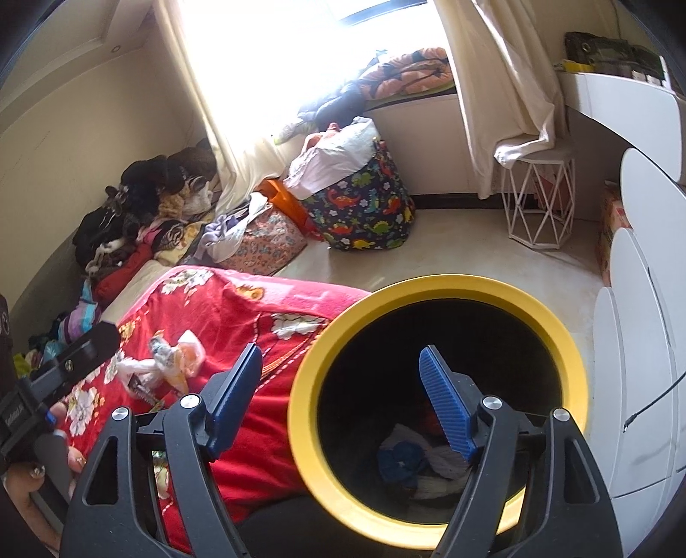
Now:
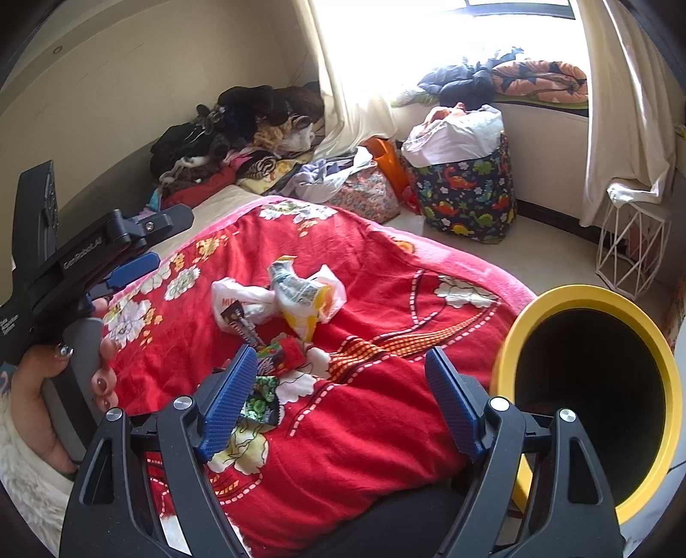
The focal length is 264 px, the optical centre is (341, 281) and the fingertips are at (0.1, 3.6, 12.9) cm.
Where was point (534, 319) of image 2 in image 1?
[340, 333]
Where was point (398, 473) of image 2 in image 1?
[256, 485]
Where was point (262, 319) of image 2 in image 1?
[156, 383]
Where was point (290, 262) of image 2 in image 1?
[161, 335]
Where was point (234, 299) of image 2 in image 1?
[132, 373]
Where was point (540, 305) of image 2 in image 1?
[349, 317]
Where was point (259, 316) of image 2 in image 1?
[152, 382]
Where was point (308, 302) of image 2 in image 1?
[172, 364]
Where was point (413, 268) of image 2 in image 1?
[255, 313]
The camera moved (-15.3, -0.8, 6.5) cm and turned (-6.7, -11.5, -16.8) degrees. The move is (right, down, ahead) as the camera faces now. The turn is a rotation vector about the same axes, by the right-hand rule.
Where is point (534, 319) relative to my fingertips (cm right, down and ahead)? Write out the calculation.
Match in image 1: (340, 333)
Lens distortion: too large to triangulate
Depth by eye ≈ 20.9 cm
Right of the camera ≈ 19.2 cm
Down from the camera ≈ 3.8 cm
Offset = (right, down, depth) - fingertips = (19.2, 3.8, 20.9) - (0.1, 3.6, 12.9) = (19.1, 0.2, 8.0) cm
Between the fingers? no
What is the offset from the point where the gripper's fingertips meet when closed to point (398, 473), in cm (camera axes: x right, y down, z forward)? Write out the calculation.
Match in image 1: (256, 485)
Lens distortion: too large to triangulate
Depth by eye ≈ 18.6 cm
Right of the camera ≈ 5.1 cm
Down from the camera ≈ 17.2 cm
Offset = (right, down, depth) - fingertips = (5.1, 17.2, 18.6) - (0.1, 3.6, 12.9) = (5.0, 13.6, 5.7) cm
Between the fingers? no
